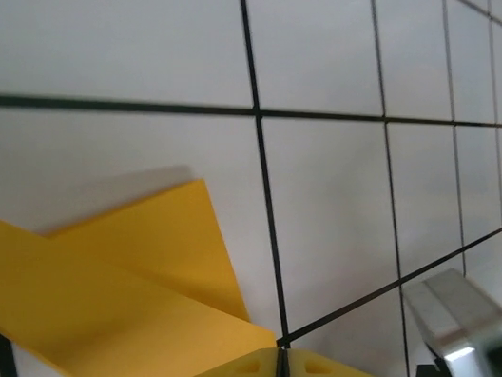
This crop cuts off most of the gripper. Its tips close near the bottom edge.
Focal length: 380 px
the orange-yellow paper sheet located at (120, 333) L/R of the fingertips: left
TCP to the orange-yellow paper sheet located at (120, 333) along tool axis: 20 mm
